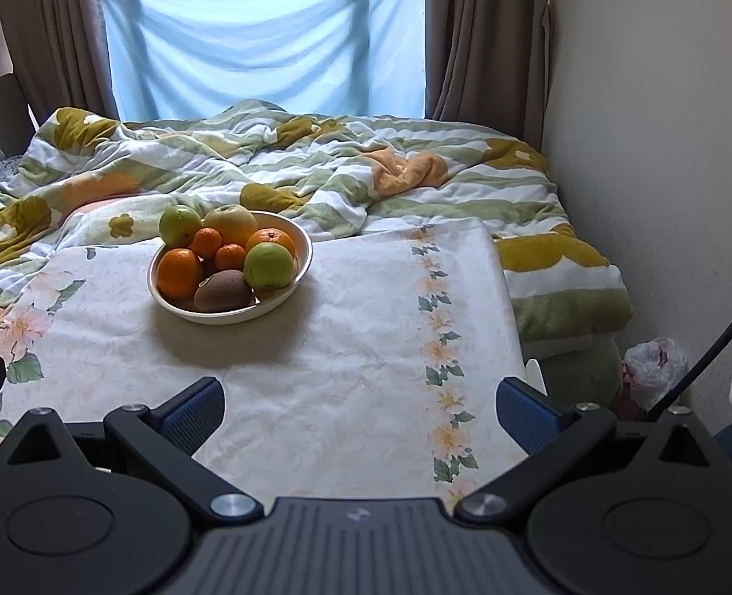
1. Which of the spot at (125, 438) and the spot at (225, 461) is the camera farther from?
It's the spot at (225, 461).
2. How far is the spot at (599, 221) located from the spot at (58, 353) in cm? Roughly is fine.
Best guess: 119 cm.
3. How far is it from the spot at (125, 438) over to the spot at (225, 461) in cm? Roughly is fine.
About 28 cm apart.
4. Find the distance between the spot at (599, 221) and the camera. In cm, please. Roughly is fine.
Depth: 101 cm.
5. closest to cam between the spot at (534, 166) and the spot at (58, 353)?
Going with the spot at (58, 353).
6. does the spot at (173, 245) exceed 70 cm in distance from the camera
No
